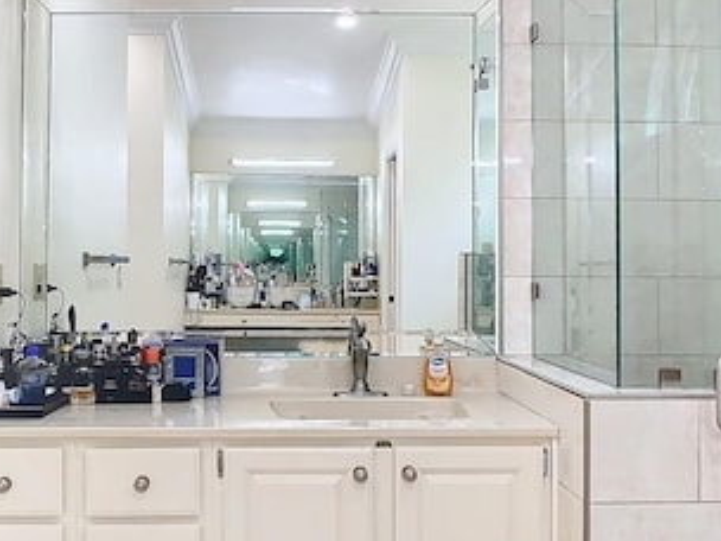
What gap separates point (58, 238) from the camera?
2585 mm

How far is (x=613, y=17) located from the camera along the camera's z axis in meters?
2.24

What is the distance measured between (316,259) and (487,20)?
3.13ft

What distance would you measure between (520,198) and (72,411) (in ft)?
4.95

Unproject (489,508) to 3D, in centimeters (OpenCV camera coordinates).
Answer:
(30, 58, 203)

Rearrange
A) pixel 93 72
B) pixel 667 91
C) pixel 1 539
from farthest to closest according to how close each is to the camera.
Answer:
pixel 93 72 → pixel 667 91 → pixel 1 539

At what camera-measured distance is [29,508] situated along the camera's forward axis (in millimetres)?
1881

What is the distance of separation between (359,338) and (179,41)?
1144mm

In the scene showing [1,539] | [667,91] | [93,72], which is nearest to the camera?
[1,539]

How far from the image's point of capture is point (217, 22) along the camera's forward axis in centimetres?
262

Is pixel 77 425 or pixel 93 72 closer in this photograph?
pixel 77 425

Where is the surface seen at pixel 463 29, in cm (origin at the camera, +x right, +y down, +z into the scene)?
(33, -80, 275)

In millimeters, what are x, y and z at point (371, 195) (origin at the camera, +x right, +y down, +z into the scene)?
(28, -253, 2775)

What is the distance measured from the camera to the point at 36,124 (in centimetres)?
254

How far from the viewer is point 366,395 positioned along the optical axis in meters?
2.59

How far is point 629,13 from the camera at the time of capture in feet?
7.35

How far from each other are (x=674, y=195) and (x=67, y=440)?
167 centimetres

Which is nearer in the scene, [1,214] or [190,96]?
[1,214]

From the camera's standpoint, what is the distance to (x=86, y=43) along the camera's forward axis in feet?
8.64

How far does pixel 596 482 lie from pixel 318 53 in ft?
5.27

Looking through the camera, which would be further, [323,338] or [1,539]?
[323,338]

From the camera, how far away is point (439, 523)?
2.01 metres

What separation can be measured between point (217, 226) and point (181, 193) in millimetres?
166
